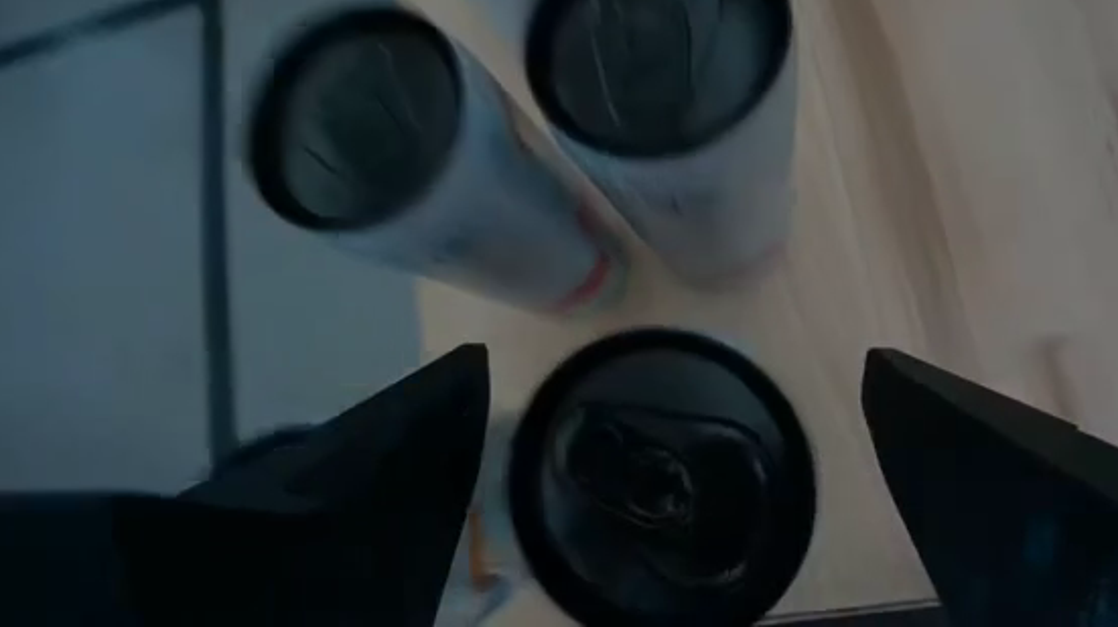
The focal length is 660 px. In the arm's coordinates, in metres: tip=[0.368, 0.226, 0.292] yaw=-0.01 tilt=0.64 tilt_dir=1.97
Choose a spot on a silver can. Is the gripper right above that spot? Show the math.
Silver can: at (662, 475)
Going straight down, the gripper lands at: (703, 385)
Error right in the picture ≈ -0.006 m
Error up in the picture ≈ -0.015 m
Picture right, in the arm's axes = (cos(yaw), sin(yaw)) = (cos(-0.01), sin(-0.01)) = (1.000, -0.010)
Picture up, in the arm's axes = (-sin(yaw), cos(yaw)) = (0.010, 1.000)
Move = error right * picture right + error up * picture up = -0.006 * (1.000, -0.010) + (-0.015) * (0.010, 1.000) = (-0.006, -0.015) m
New position = tip + move = (0.368, 0.226) + (-0.006, -0.015) = (0.362, 0.211) m
Length of the move = sqrt((-0.006)^2 + (-0.015)^2) = 0.016 m
Lined up (within 0.02 m)? 0.016 < 0.02, so yes
